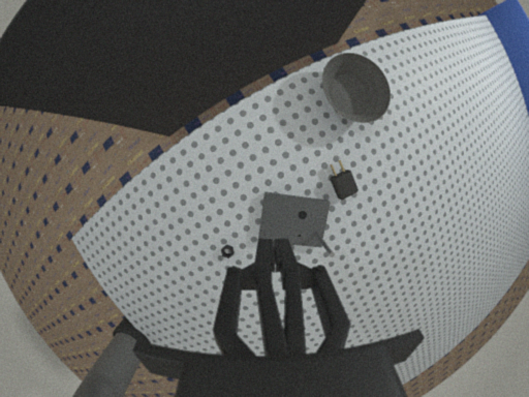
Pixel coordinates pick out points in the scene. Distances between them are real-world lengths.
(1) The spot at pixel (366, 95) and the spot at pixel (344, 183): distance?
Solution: approximately 130 millimetres
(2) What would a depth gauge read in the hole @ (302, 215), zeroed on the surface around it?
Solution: approximately 9 millimetres
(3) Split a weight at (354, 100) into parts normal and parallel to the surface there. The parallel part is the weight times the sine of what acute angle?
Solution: approximately 0°
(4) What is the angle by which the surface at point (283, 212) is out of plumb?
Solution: approximately 90°
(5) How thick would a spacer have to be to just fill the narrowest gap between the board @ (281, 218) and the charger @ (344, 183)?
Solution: approximately 12 millimetres
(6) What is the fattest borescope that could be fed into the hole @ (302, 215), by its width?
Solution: approximately 12 millimetres
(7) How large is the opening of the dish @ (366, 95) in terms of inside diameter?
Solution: approximately 92 millimetres
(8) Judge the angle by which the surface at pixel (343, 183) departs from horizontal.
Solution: approximately 1°
